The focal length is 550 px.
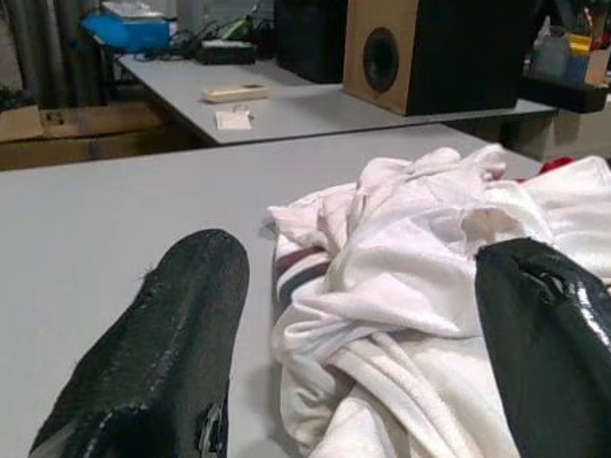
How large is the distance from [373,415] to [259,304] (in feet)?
0.612

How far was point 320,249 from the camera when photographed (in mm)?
431

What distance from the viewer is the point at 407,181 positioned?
0.408m

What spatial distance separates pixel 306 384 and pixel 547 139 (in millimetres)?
963

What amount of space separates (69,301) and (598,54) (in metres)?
1.144

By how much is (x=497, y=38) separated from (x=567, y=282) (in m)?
0.952

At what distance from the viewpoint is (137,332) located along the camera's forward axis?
0.069m

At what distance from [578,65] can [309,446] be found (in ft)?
3.509

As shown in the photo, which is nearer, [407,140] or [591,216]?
[591,216]

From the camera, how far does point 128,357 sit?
0.065 meters

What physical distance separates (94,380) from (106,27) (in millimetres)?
1447

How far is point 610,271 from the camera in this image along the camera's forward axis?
323 millimetres

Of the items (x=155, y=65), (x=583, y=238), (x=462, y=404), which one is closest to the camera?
(x=462, y=404)

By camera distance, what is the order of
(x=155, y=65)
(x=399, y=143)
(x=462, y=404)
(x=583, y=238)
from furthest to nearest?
(x=155, y=65), (x=399, y=143), (x=583, y=238), (x=462, y=404)

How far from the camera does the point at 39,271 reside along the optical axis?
0.436 metres

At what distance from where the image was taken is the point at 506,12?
35.60 inches

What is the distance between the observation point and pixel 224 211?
552mm

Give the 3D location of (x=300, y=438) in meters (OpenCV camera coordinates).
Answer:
(-0.003, 0.104, 0.272)

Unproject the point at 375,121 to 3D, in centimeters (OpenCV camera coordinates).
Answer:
(11.3, -17.4, 88.3)

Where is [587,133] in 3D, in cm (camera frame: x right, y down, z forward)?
(58.3, -19.7, 111.0)

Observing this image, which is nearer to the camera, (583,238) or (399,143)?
(583,238)

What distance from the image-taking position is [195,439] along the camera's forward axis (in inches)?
2.77

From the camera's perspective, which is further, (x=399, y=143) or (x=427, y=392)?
(x=399, y=143)
